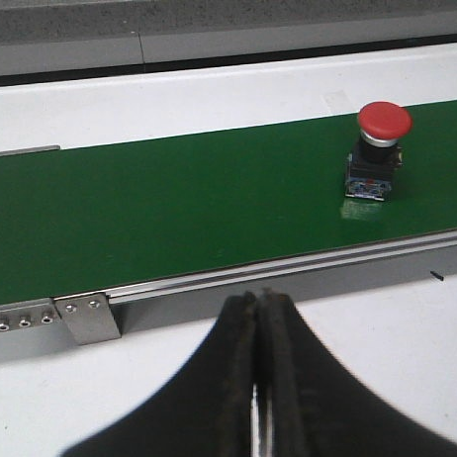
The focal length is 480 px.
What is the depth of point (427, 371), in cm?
37.9
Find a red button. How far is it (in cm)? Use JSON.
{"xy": [385, 121], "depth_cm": 34.7}
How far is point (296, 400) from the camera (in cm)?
7.3
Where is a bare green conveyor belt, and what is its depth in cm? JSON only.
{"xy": [61, 223], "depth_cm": 37.3}
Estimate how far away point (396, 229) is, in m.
0.376
